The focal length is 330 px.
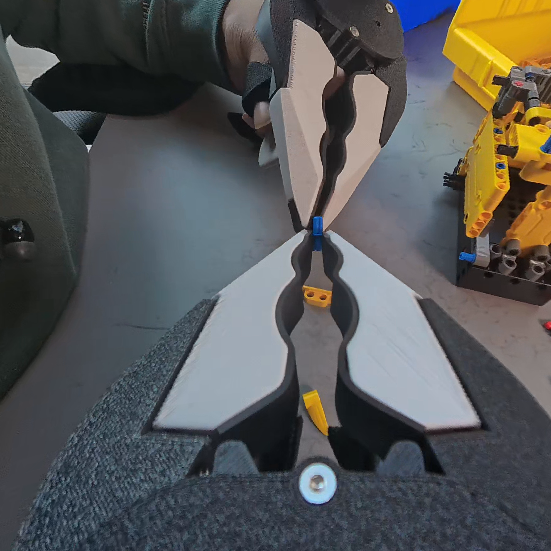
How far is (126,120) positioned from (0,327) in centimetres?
20.4

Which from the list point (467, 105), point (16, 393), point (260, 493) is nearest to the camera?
point (260, 493)

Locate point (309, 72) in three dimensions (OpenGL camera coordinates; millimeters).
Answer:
(17, 98, -157)

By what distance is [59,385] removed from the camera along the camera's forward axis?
198 millimetres

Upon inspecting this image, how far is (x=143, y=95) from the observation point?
0.31m

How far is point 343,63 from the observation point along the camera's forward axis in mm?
185

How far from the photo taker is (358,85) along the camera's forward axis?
172 mm

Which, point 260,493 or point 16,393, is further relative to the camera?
point 16,393

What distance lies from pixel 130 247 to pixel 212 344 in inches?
7.16

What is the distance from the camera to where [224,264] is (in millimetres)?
231

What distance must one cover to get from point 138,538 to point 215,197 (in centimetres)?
23.5

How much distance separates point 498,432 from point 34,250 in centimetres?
23.1

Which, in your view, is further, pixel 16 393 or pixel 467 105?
pixel 467 105

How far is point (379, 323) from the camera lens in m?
0.08

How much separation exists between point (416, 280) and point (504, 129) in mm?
105

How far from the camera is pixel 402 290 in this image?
0.09 m

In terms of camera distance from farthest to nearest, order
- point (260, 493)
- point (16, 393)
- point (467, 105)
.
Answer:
point (467, 105)
point (16, 393)
point (260, 493)

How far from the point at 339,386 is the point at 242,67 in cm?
25.5

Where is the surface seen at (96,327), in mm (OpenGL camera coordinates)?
(-102, -30, -214)

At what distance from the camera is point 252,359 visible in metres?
0.08

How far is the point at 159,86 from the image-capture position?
12.61 inches

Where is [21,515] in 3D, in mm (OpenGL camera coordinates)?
(-110, -106, -170)
